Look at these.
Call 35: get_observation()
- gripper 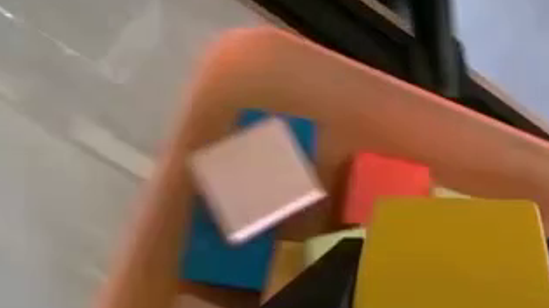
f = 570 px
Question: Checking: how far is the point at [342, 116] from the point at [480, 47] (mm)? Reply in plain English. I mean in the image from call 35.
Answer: In the real scene, the point at [342, 116] and the point at [480, 47] are separated by 1208 mm, point to point.

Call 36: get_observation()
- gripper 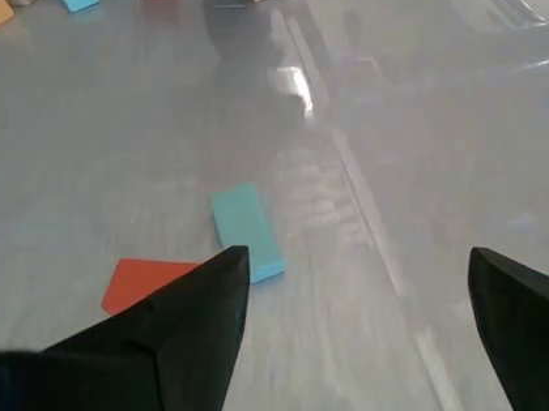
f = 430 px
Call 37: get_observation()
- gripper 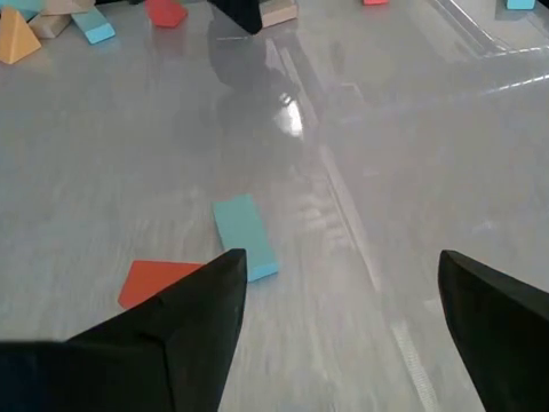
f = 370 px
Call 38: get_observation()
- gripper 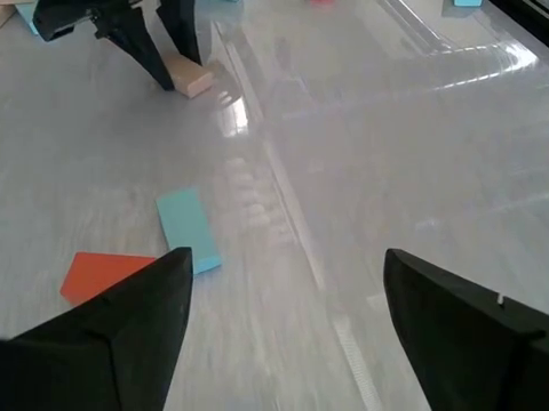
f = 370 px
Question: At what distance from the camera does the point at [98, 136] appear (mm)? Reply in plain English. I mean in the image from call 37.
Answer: The z-distance from the camera to the point at [98, 136] is 353 mm.

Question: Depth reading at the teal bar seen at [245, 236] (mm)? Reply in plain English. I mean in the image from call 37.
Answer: The z-distance from the camera to the teal bar seen at [245, 236] is 254 mm.

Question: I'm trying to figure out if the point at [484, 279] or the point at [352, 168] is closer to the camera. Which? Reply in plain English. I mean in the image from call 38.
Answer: When the point at [484, 279] and the point at [352, 168] are compared by distance to the camera, the closer is the point at [484, 279].

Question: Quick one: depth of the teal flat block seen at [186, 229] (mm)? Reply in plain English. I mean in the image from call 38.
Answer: The teal flat block seen at [186, 229] sits 247 mm from the camera.

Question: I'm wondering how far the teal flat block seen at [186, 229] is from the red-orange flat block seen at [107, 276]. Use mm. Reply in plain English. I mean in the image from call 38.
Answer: The real-world distance between the red-orange flat block seen at [107, 276] and the teal flat block seen at [186, 229] is approximately 58 mm.

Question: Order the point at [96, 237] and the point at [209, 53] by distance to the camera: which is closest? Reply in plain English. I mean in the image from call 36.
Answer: Looking at the point at [96, 237] and the point at [209, 53], what sits nearer the lens is the point at [96, 237].

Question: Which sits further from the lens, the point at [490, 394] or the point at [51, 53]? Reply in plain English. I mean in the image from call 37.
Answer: Looking at the point at [51, 53] and the point at [490, 394], the one further back is the point at [51, 53].

